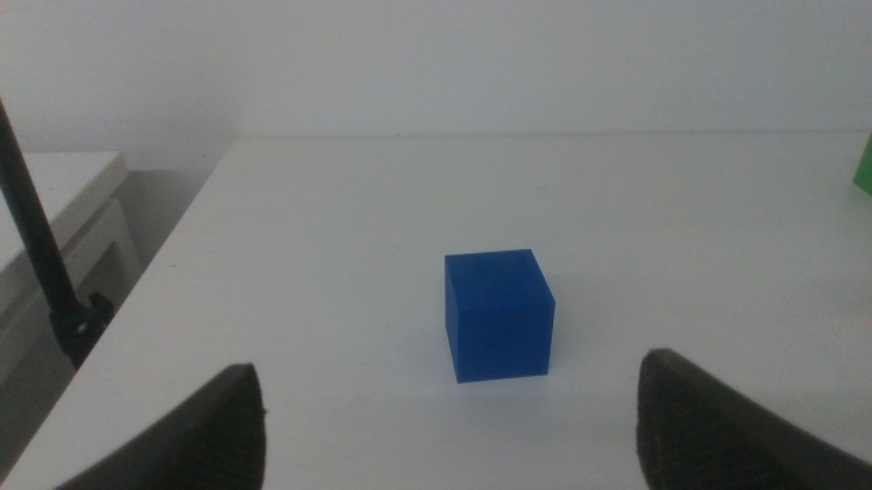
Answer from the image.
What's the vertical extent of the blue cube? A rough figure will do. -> Its top is 5 cm up.
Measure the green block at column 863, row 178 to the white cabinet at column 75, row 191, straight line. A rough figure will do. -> Around 67 cm.
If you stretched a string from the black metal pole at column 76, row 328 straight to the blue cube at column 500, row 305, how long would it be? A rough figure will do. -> I get 34 cm.
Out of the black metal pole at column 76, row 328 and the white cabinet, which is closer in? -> That would be the black metal pole.
